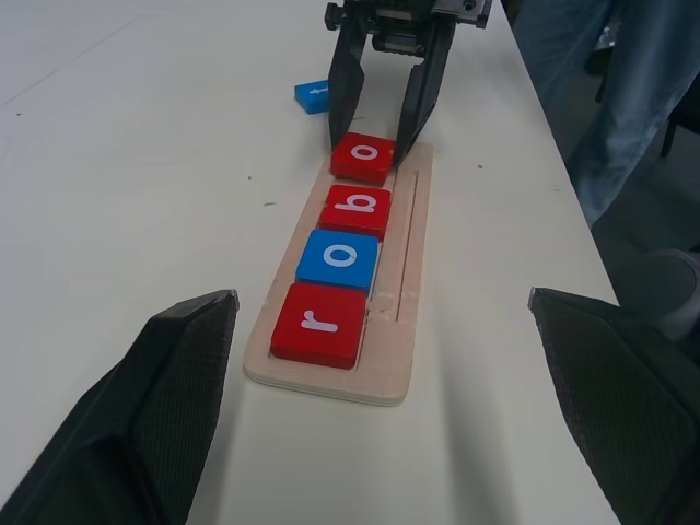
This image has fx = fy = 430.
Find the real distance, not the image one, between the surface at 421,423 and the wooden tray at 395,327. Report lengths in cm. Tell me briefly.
My estimate is 3.7 centimetres.
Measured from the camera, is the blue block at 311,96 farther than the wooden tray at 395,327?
yes
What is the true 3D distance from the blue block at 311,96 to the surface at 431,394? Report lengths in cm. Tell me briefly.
The distance is about 22.3 centimetres.
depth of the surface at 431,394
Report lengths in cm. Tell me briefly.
Depth: 15.6 centimetres.
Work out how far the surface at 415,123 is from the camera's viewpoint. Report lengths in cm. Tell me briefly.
Its depth is about 23.1 centimetres.
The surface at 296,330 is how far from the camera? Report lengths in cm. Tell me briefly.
Depth: 15.8 centimetres.
